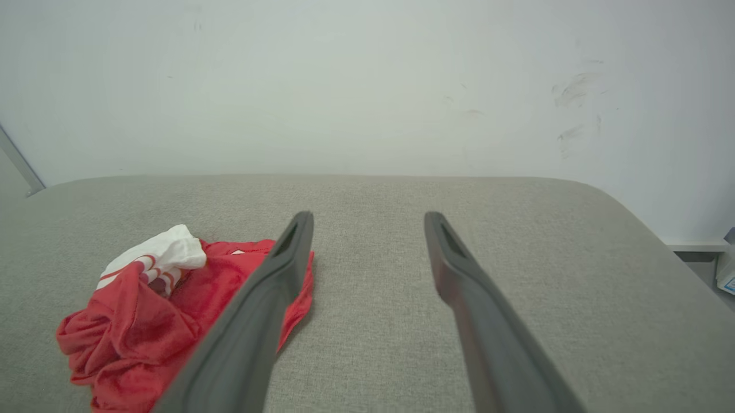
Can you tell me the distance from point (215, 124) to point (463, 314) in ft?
2.338

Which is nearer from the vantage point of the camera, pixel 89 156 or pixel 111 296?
pixel 111 296

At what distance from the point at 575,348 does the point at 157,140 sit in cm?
87.5

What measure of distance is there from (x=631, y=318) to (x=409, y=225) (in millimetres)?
238

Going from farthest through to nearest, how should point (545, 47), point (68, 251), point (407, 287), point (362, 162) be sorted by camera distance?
1. point (362, 162)
2. point (545, 47)
3. point (68, 251)
4. point (407, 287)

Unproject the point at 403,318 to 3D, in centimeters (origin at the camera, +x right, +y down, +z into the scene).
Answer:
(3.5, 10.5, 25.5)

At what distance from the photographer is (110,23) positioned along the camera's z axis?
21.52 inches

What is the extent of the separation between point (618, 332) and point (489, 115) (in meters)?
0.448

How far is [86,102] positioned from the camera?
647 millimetres

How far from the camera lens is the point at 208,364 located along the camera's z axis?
0.055 meters

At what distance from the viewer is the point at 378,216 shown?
380 mm

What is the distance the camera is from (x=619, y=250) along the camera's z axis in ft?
1.062

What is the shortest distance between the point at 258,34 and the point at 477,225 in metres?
0.530

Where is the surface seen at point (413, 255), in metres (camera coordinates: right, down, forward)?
(0.054, 0.060, 0.319)

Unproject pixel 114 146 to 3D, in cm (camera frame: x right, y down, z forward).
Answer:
(-65.0, -14.6, 70.5)

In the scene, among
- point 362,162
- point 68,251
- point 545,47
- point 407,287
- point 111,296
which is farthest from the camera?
point 362,162

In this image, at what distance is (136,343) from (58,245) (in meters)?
0.325

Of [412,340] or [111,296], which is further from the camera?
[412,340]

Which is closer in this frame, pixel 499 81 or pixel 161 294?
pixel 161 294

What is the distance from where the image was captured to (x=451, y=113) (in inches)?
22.81

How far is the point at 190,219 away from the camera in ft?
1.289

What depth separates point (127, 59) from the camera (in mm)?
584

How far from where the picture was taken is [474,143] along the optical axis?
0.607 meters
